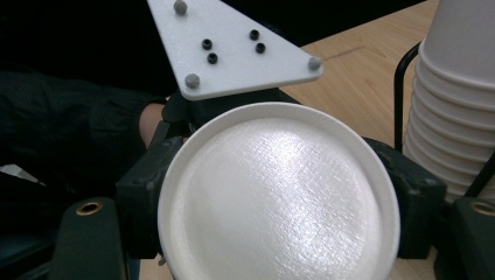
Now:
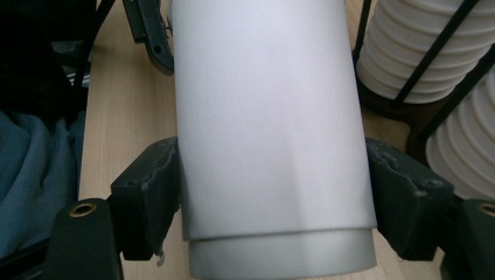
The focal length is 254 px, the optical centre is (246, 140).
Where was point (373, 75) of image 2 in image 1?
hidden
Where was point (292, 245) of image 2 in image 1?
out of view
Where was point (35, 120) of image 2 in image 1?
hidden
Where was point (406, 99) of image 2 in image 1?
hidden
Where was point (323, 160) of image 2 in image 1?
out of view
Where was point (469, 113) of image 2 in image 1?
out of view
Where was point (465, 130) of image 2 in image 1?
out of view
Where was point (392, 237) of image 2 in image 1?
on the gripper
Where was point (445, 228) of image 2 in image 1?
on the gripper
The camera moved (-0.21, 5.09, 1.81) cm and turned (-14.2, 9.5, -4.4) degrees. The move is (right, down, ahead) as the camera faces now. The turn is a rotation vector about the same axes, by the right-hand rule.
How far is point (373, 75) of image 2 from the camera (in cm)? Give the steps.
Match in image 1: hidden, so can't triangulate
Depth by eye ≈ 22.3 cm
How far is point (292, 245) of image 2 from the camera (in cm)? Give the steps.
Match in image 1: out of view, so can't triangulate
Depth by eye ≈ 6.9 cm
